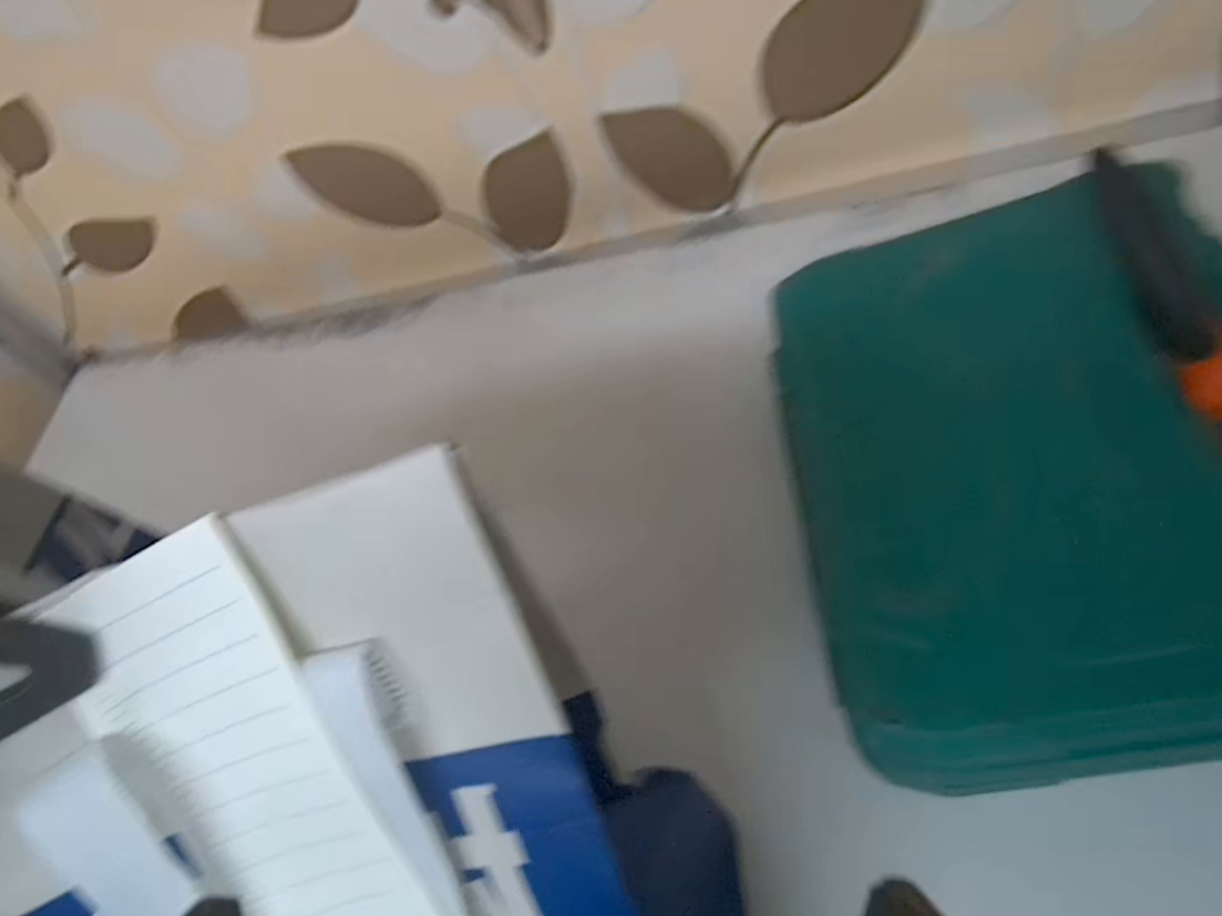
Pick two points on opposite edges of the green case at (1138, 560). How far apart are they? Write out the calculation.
Physical size ≈ 23.0 cm
Endpoints: (1054, 189), (1184, 761)
Size in pixels = sqrt((1184 - 1054)^2 + (761 - 189)^2) = 587 px
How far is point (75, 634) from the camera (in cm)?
22.9
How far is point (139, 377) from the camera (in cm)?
77.5
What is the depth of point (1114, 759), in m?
0.304
